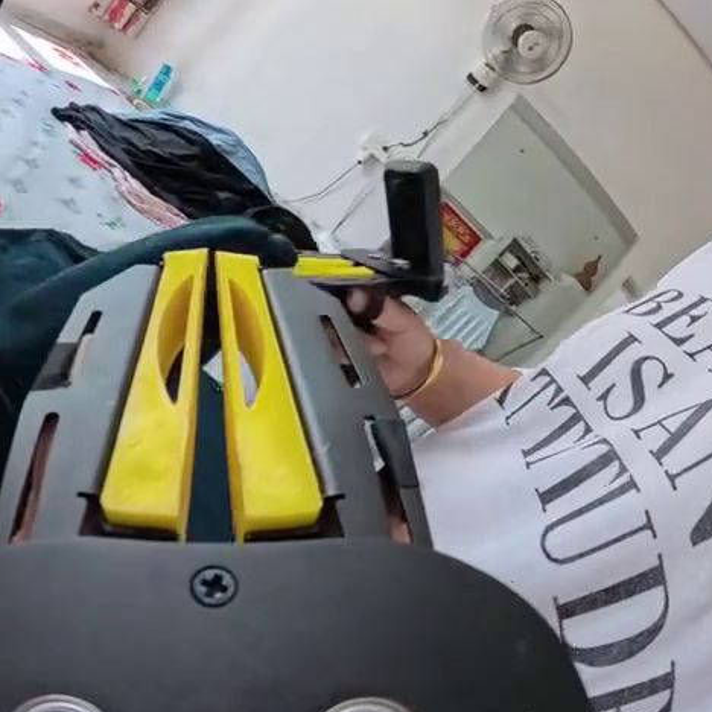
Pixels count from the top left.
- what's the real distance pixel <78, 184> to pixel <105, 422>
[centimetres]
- 82.9 centimetres
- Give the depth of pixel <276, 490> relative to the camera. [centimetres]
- 7.0 centimetres
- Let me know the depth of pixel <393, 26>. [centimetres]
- 170.1 centimetres
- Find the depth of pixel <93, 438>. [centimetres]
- 6.5 centimetres
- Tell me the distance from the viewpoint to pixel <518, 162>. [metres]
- 2.046 metres
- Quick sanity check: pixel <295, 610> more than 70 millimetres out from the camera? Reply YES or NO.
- NO
